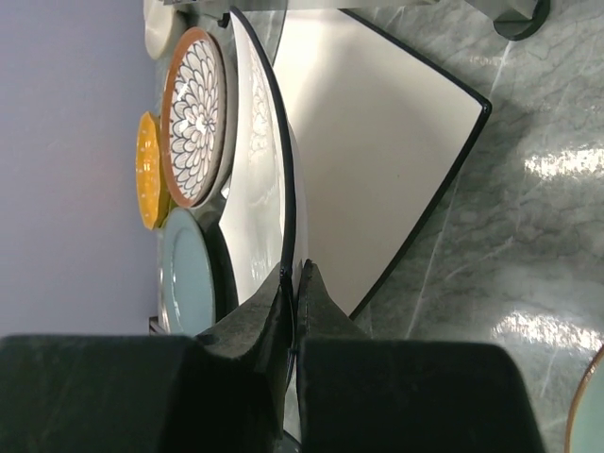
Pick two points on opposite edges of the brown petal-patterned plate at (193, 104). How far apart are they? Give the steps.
Real size ≈ 19.8 cm
Opposite edges: (191, 206), (196, 28)
Apparent size = sqrt((196 - 191)^2 + (206 - 28)^2) = 178 px
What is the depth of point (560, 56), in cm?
16.6
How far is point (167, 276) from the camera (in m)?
0.570
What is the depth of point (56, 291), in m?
0.674
